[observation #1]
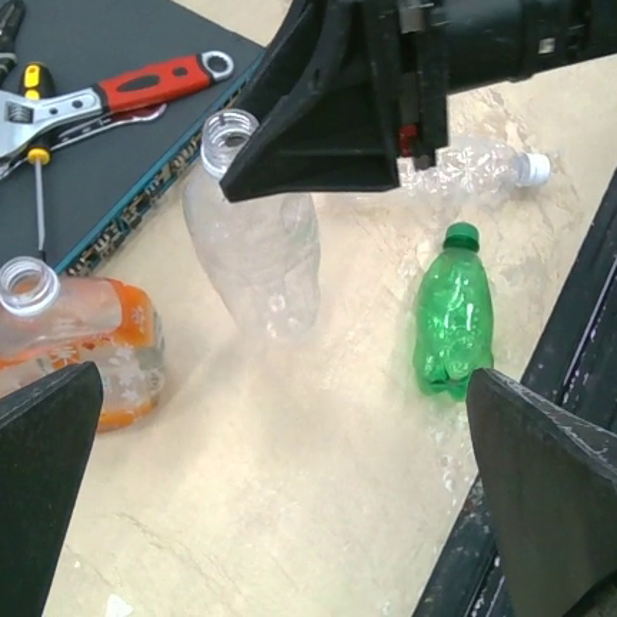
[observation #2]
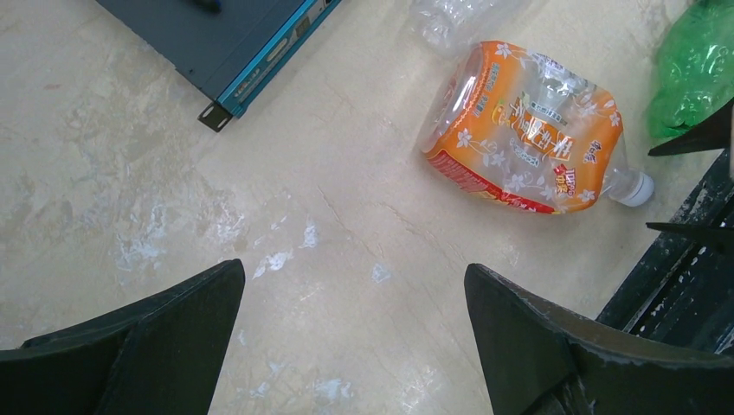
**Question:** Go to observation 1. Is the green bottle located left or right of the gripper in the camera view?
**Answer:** right

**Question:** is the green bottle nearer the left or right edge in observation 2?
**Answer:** right

